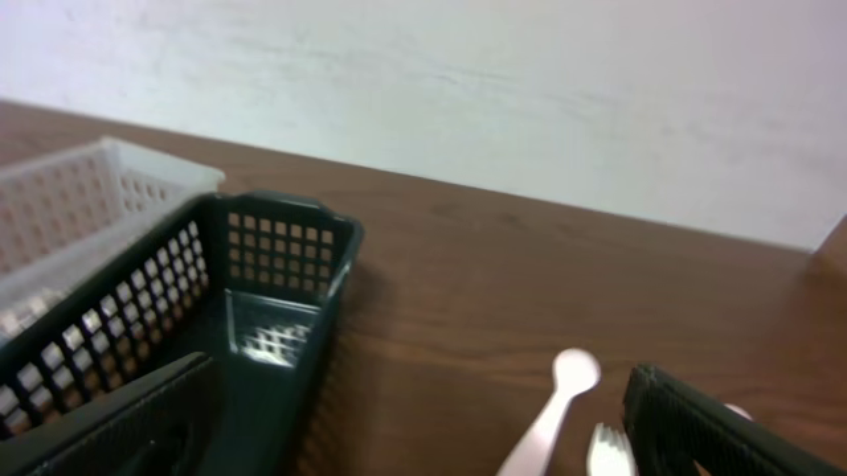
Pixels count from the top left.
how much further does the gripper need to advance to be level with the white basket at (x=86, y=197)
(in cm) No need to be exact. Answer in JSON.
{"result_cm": 25}
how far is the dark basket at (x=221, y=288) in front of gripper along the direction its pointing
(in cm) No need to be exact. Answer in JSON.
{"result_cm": 23}
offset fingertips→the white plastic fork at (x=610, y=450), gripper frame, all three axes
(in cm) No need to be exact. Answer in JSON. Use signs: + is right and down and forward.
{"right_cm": 12, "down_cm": 17, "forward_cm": 12}
